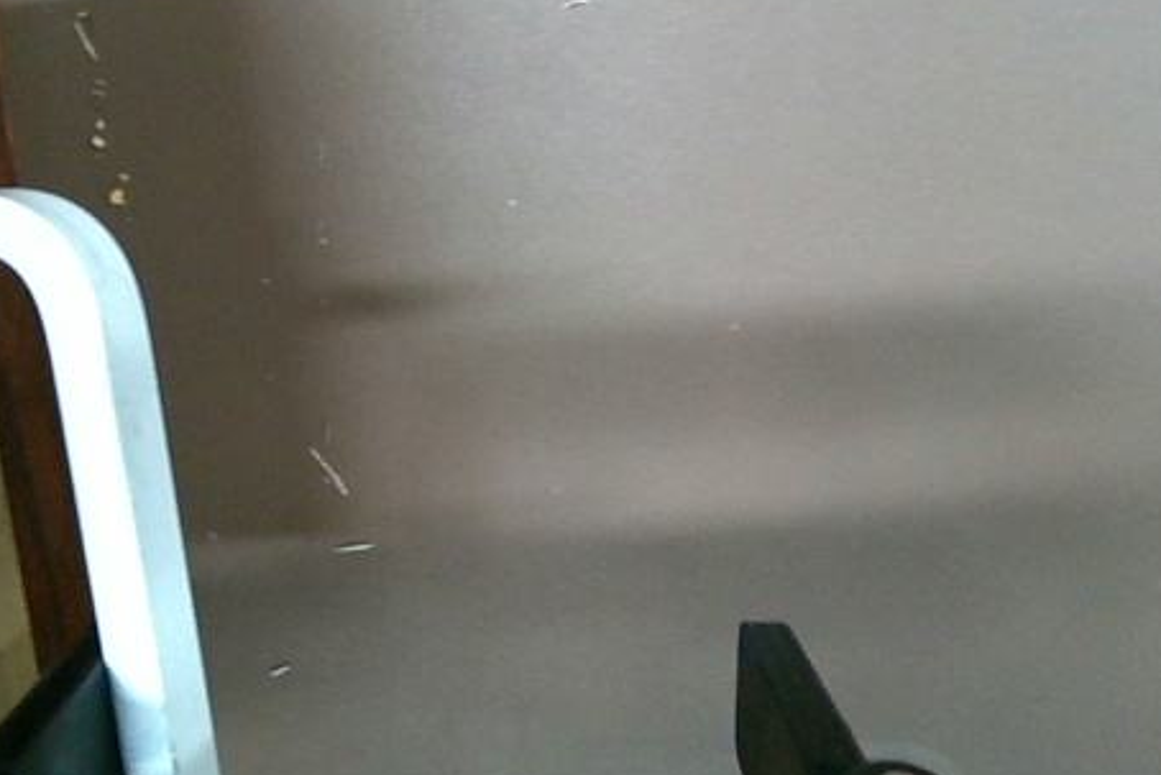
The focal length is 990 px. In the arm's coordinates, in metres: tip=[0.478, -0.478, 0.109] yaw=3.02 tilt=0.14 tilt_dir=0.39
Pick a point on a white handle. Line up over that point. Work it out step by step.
White handle: pixel (75, 269)
Where the gripper would land: (528, 422)
Gap right in the image ~ -0.041 m
Gap up in the image ~ 0.069 m
Image right, in the arm's axes = (cos(yaw), sin(yaw)) = (cos(3.02), sin(3.02)) = (-0.993, 0.121)
Image up, in the arm's axes = (-sin(yaw), cos(yaw)) = (-0.121, -0.993)
Move = gap right * image right + gap up * image up = -0.041 * (-0.993, 0.121) + 0.069 * (-0.121, -0.993) = (0.032, -0.073) m
Target = tip + move = (0.478, -0.478) + (0.032, -0.073) = (0.510, -0.551) m
Length of the move = sqrt(0.032**2 + (-0.073)**2) = 0.080 m
Lined up to begin with (within 0.02 m)? 0.080 >= 0.02, so no
